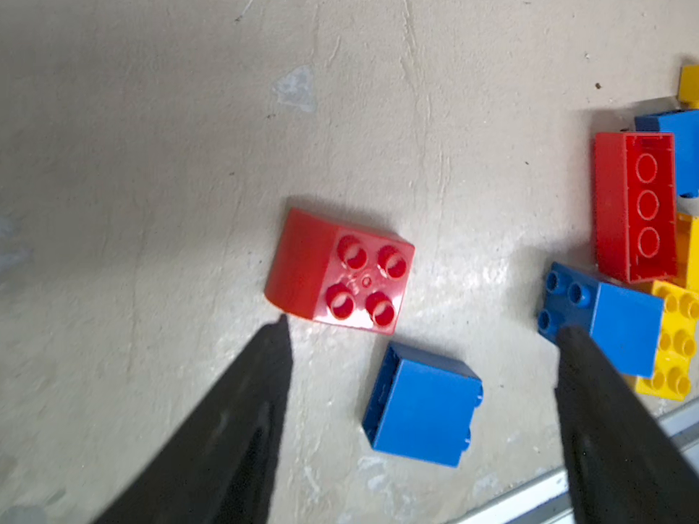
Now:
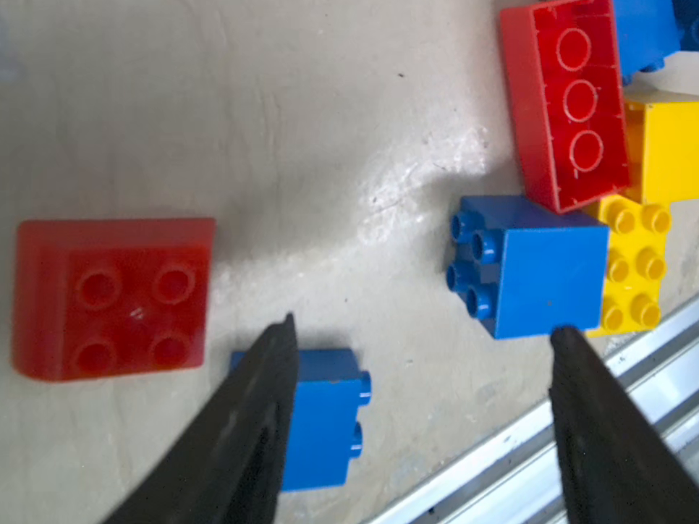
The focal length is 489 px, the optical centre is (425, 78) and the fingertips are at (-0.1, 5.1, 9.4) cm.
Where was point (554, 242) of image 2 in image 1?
[631, 300]
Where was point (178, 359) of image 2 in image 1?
[387, 321]
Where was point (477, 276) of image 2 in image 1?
[566, 321]
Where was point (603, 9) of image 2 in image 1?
[666, 145]
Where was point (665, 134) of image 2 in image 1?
out of view
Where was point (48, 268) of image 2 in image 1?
[321, 236]
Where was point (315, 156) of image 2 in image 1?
[466, 207]
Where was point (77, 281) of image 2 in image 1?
[339, 246]
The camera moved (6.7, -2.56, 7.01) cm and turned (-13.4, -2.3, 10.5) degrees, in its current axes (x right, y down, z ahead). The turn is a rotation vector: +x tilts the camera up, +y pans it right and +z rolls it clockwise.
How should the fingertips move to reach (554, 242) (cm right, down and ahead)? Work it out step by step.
Same point in image 1: (631, 300)
Lens distortion: small
Without the rotation = (631, 300) rotated by (13.4, 2.3, -10.5) degrees = (666, 137)
Parallax in x = 666 - 554 = 112 px
Pixels from centre = 666 - 425 = 241 px
Depth = (focal length · move right - pixels from centre · move ahead) / parallax = (489 · 6.7 - 241 · 7.01) / 112 = (3276.3 - 1689.41) / 112 = 1586.89 / 112 = 14.2 cm
Right of the camera ≈ 3.8 cm
Down from the camera ≈ 4.5 cm
From the fingertips = (right, down, depth) - fingertips = (3.8, 4.5, 14.2) - (-0.1, 5.1, 9.4) = (3.9, -0.6, 4.8) cm
If I closed now, would that point be between the fingertips? no
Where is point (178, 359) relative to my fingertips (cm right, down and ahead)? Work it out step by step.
Same point in image 1: (387, 321)
Lens distortion: small
Without the rotation = (387, 321) rotated by (13.4, 2.3, -10.5) degrees = (440, 192)
Parallax in x = 440 - 178 = 262 px
Pixels from centre = 440 - 425 = 15 px
Depth = (focal length · move right - pixels from centre · move ahead) / parallax = (489 · 6.7 - 15 · 7.01) / 262 = (3276.3 - 105.15) / 262 = 3171.15 / 262 = 12.1 cm
Right of the camera ≈ -6.1 cm
Down from the camera ≈ 6.5 cm
From the fingertips = (right, down, depth) - fingertips = (-6.1, 6.5, 12.1) - (-0.1, 5.1, 9.4) = (-6.0, 1.4, 2.7) cm
If I closed now, would that point be between the fingertips? no
